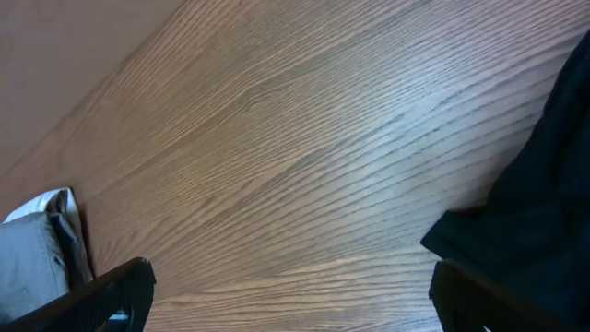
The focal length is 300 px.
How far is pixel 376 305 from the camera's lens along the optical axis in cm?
31.4

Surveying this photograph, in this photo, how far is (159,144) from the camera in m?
0.448

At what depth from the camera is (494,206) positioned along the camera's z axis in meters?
0.246

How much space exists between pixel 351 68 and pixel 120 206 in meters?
0.442

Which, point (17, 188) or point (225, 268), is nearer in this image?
point (225, 268)

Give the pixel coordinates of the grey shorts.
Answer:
(33,258)

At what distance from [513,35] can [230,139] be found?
304 millimetres

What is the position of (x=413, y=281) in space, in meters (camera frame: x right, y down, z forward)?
(0.120, 0.116, 0.294)

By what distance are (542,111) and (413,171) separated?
0.357 feet

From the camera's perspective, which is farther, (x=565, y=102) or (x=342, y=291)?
(x=342, y=291)

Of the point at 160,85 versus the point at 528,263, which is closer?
the point at 528,263

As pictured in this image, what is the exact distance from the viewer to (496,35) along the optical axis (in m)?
0.244

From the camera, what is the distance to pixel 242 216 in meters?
0.386

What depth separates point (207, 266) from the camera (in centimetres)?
42.4

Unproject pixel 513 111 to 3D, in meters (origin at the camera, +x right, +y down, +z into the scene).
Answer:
(0.182, -0.044, 0.244)

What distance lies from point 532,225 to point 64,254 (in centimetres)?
65.7

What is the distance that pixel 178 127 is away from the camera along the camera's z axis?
1.397 feet

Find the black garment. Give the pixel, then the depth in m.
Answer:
(534, 203), 0.226 m

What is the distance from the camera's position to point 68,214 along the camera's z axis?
0.556 meters
